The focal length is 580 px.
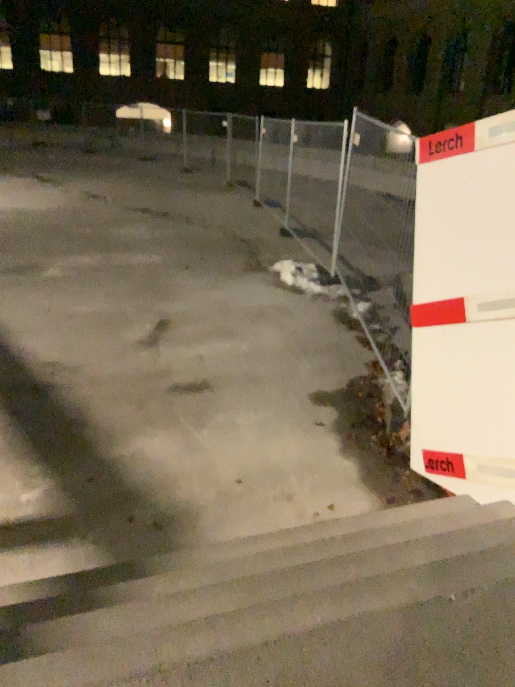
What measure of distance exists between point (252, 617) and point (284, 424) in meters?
2.45

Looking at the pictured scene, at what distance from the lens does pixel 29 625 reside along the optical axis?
2045mm

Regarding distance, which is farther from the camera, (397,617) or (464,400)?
(464,400)

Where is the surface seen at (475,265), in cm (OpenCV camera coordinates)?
(121, -39, 320)

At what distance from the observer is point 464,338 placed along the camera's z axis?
11.0 feet

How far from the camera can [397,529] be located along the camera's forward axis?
2.62 m

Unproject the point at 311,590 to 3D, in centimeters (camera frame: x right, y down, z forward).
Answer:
(20, 91, 206)

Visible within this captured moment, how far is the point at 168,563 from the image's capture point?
2594 mm

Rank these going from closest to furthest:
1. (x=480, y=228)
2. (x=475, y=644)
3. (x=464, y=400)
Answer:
(x=475, y=644) → (x=480, y=228) → (x=464, y=400)

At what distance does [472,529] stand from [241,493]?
1.48m

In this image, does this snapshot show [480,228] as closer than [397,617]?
No

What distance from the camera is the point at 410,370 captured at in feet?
12.5

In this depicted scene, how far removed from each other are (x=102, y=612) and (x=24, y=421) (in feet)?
7.37

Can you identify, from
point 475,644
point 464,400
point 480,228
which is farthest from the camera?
point 464,400

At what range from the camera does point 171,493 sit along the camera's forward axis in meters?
3.49

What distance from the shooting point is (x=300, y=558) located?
8.05ft

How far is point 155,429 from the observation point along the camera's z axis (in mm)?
4117

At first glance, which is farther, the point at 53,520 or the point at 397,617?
the point at 53,520

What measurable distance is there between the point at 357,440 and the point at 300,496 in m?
0.79

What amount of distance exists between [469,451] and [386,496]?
57 centimetres

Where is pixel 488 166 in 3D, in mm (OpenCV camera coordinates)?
(1212, -886, 3014)

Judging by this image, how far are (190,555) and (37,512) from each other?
1.10 m

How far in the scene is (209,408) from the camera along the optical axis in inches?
175
